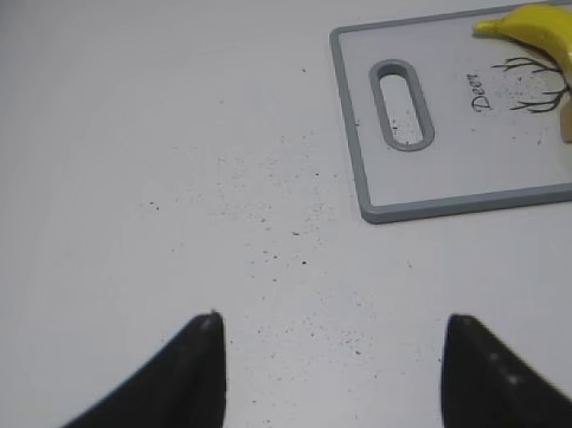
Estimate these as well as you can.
Figure out the distance from the fingertips to the grey-rimmed board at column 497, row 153. No need to be exact. Answer: 14 inches
